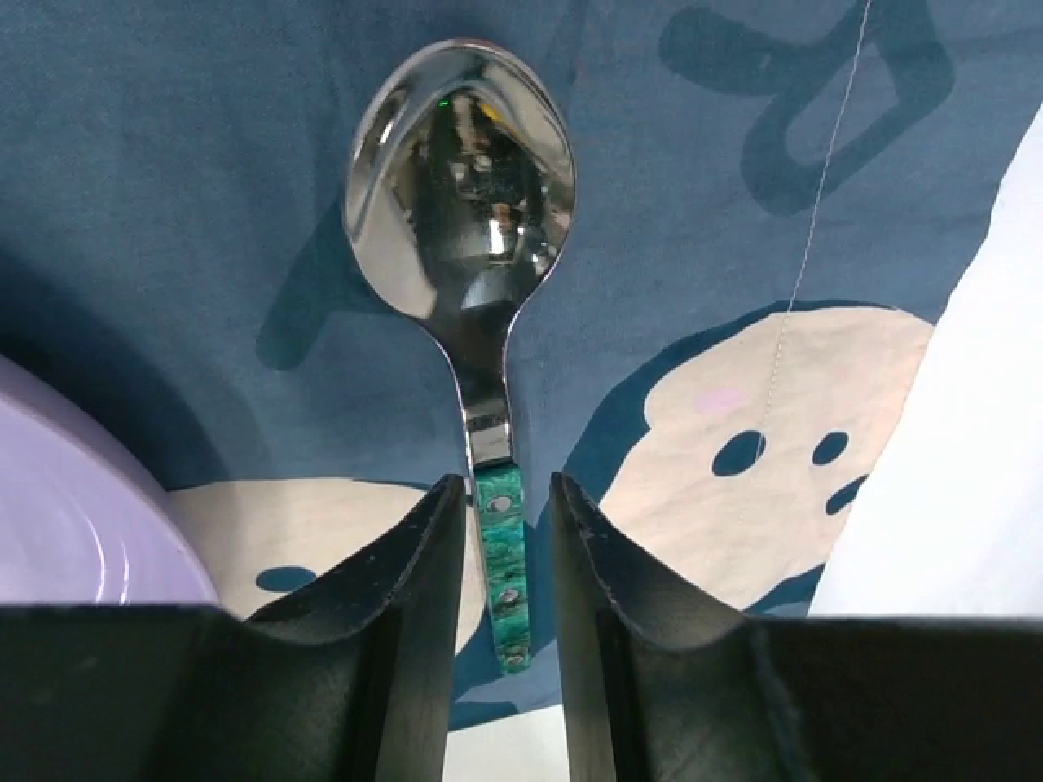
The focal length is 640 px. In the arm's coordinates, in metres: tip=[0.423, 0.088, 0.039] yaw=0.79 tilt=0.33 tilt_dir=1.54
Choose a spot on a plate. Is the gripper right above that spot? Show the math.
Plate: at (88, 533)
Going straight down, the gripper lands at: (498, 461)
Gap right in the image ≈ -0.095 m
Gap up in the image ≈ -0.008 m
Image right, in the arm's axes = (cos(yaw), sin(yaw)) = (cos(0.79), sin(0.79)) = (0.704, 0.710)
Image up, in the arm's axes = (-sin(yaw), cos(yaw)) = (-0.710, 0.704)
Move = gap right × image right + gap up × image up = -0.095 × (0.704, 0.710) + (-0.008) × (-0.710, 0.704) = (-0.061, -0.073) m
New position = tip + move = (0.423, 0.088) + (-0.061, -0.073) = (0.362, 0.015) m
Length of the move = √((-0.061)² + (-0.073)²) = 0.095 m
Lined up (within 0.02 m)? 0.095 ≥ 0.02, so no
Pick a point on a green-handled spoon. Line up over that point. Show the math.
Green-handled spoon: at (462, 171)
Going straight down, the gripper lands at: (498, 461)
Gap right in the image ≈ -0.007 m
Gap up in the image ≈ 0.073 m
Image right, in the arm's axes = (cos(yaw), sin(yaw)) = (cos(0.79), sin(0.79)) = (0.704, 0.710)
Image up, in the arm's axes = (-sin(yaw), cos(yaw)) = (-0.710, 0.704)
Move = gap right × image right + gap up × image up = -0.007 × (0.704, 0.710) + 0.073 × (-0.710, 0.704) = (-0.057, 0.046) m
New position = tip + move = (0.423, 0.088) + (-0.057, 0.046) = (0.366, 0.134) m
Length of the move = √((-0.057)² + 0.046²) = 0.073 m
Lined up already (within 0.02 m)? 0.073 ≥ 0.02, so no
